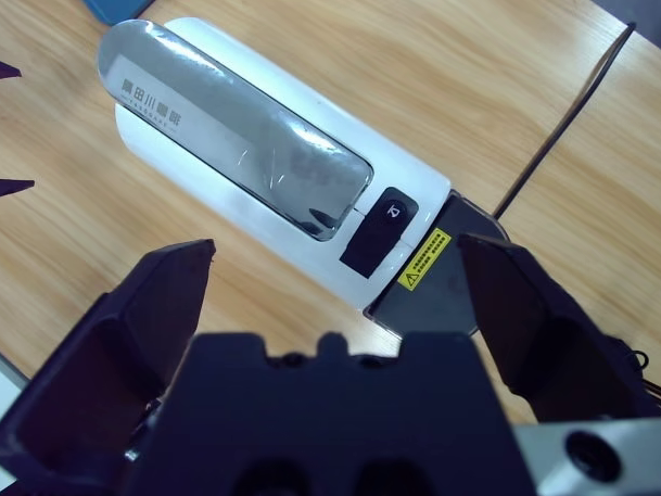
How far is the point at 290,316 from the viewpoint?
0.40m

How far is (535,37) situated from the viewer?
361mm

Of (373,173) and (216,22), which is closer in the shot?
(373,173)

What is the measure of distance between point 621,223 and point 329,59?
0.39 metres

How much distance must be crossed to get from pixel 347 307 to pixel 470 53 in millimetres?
327

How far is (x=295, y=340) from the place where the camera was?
1.306 feet

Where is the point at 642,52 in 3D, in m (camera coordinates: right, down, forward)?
(0.351, -0.221, 0.346)

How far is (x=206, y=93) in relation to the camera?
0.18 m

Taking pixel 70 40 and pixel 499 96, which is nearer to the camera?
pixel 499 96

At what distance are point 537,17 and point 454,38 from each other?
9.5cm

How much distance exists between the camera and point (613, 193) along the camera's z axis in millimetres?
353

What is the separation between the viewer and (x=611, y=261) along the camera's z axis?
355mm

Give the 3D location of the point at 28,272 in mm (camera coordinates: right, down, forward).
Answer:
(-412, 34, 439)

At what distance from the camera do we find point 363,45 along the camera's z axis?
38.5 centimetres

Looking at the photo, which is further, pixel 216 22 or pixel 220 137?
pixel 216 22

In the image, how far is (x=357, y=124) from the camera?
189 mm

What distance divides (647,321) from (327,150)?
0.43m
